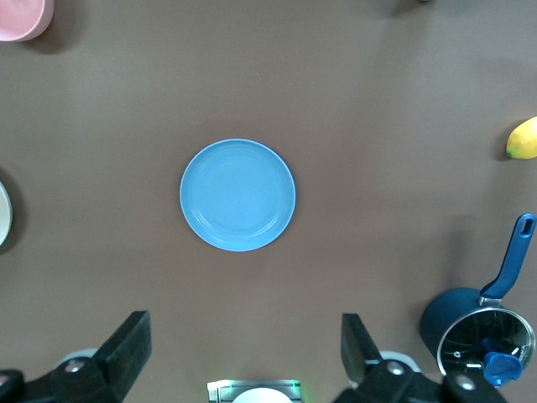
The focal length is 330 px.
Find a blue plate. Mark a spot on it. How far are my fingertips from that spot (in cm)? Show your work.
Where the fingertips would meet: at (249, 321), depth ≈ 16.4 cm
Blue plate: at (237, 196), depth ≈ 57.5 cm
Forward = object depth − fingertip depth = 57.5 − 16.4 = 41.1 cm
Right of the fingertips ≈ -4.7 cm
Down from the fingertips ≈ -7.0 cm
Total distance = √(forward² + right² + down²) = √(41.1² + (-4.7)² + (-7.0)²) = 42.0 cm
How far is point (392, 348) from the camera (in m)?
0.662
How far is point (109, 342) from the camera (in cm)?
12.0
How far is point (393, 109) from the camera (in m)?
0.550
